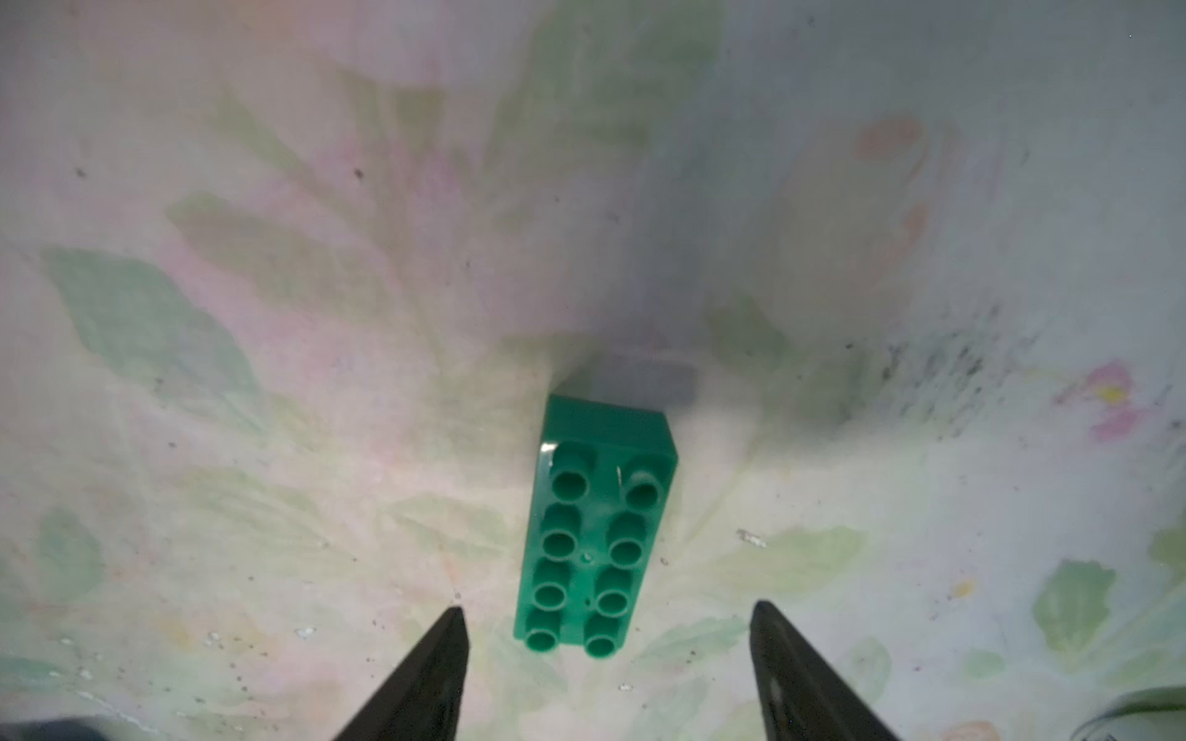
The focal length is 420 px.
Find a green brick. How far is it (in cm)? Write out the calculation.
Location: (601, 531)
Opposite edges: (529, 520), (654, 540)
Apparent size = sqrt((654 - 529)^2 + (540 - 520)^2) = 127 px
Real size: about 3.0 cm
Depth = focal length * real size / apparent size = 420 * 3.0 / 127 = 9.9 cm
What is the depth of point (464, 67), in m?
0.080
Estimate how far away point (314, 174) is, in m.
0.086
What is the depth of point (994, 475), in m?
0.124
